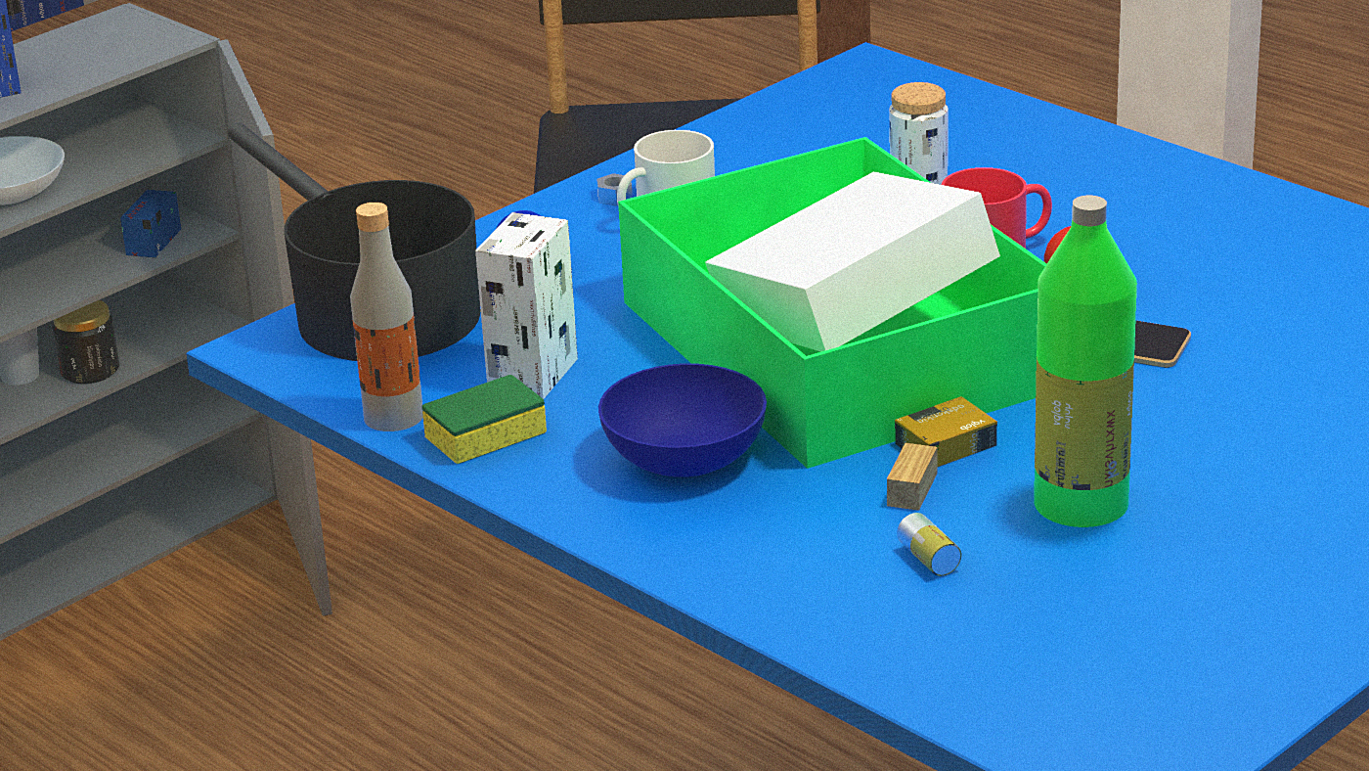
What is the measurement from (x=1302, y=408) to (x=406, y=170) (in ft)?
9.069

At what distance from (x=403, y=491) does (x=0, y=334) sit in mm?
716

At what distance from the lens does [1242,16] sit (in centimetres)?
419.6

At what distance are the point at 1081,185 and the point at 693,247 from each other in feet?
1.608

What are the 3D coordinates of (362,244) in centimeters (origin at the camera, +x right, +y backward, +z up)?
(-31.2, -281.3, 13.7)

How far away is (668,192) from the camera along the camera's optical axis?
120.88 inches

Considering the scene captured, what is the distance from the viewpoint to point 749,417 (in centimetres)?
283.0

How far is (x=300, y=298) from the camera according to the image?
303.3 cm

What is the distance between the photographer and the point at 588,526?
2.723 m

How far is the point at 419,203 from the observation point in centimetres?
313.7

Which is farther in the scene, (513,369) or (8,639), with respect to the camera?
(8,639)

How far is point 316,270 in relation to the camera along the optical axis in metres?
2.986

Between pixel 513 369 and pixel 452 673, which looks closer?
pixel 513 369

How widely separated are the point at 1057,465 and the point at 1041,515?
0.065 m

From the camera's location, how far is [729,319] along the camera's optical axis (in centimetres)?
287.0

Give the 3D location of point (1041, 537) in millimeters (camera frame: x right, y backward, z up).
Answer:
(328, -2673, -140)

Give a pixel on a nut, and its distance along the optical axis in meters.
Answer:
(611,189), 3.308 meters

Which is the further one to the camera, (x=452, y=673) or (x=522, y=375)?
(x=452, y=673)
